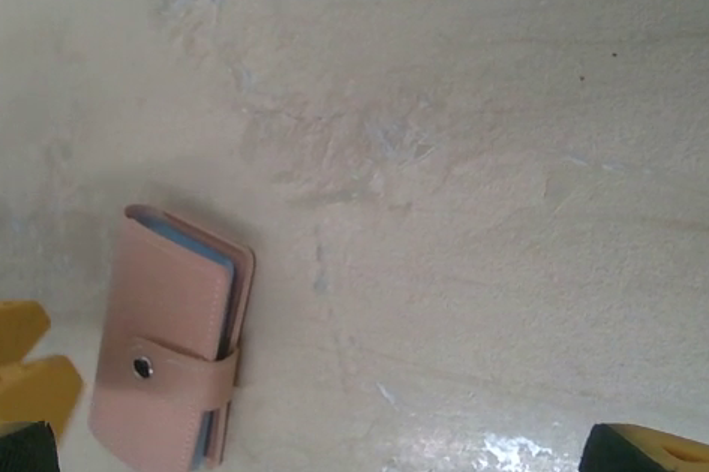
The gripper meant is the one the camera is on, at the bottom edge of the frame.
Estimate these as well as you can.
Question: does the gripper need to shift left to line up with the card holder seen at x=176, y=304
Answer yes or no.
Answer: Yes

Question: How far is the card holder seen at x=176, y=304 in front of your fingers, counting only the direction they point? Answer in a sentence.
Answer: For the fingertips to be even with the card holder seen at x=176, y=304, the arm must advance 12.9cm.

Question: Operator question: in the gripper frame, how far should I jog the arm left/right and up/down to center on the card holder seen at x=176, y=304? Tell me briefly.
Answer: It's 5.6cm to the left and 5.8cm down.

